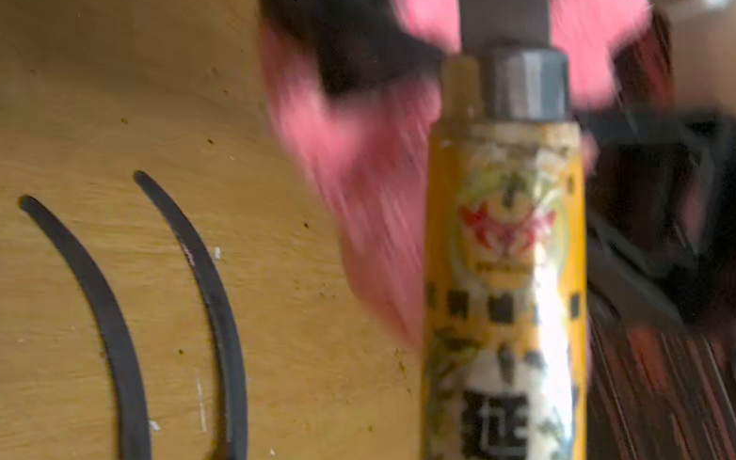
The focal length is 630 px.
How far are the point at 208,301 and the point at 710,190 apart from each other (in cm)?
29.5

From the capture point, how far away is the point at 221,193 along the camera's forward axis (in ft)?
1.451

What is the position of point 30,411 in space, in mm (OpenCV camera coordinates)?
(-132, 68, 294)

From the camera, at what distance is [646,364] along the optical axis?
25.65 inches

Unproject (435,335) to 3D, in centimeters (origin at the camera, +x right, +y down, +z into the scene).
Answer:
(0.8, 1.1, 7.0)

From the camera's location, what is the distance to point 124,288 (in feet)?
1.157

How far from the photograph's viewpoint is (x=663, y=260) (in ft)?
0.586

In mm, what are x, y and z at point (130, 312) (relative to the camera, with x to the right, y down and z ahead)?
(-114, 38, 350)

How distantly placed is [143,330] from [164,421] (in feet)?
0.144

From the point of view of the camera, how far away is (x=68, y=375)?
31.3 centimetres

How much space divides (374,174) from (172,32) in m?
0.331

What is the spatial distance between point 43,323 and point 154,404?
0.065 meters

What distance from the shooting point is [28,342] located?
0.302 meters

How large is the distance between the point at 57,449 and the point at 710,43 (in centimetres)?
30.1

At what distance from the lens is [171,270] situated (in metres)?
0.384

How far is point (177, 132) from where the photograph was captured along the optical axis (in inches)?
16.74

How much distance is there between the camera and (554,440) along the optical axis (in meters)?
0.067
